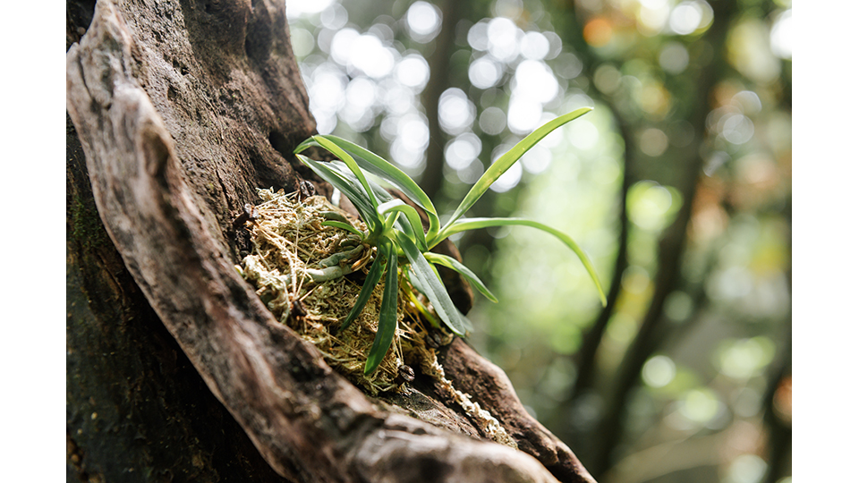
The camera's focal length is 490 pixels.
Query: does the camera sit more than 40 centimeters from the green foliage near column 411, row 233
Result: no
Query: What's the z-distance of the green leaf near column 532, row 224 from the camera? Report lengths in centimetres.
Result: 21.6 centimeters
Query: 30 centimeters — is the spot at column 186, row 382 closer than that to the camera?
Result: yes
